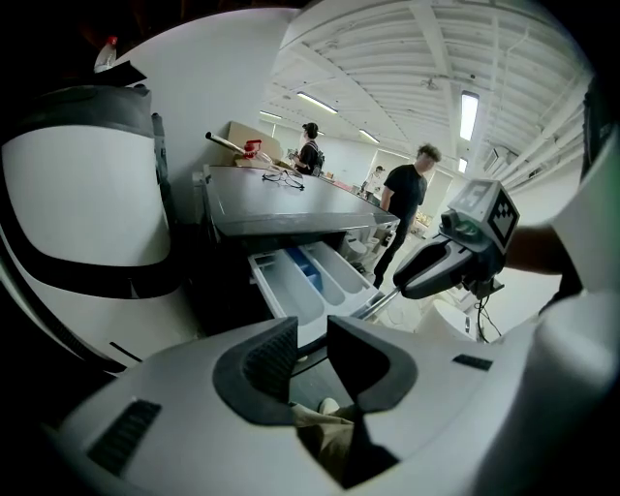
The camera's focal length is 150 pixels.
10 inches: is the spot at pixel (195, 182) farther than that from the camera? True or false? True.
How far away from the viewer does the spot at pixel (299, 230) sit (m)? 0.215
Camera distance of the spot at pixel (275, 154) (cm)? 135.6
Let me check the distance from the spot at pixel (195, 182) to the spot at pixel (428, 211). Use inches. 258.2
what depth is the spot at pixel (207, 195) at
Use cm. 23.3
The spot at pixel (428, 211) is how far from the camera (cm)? 459.1
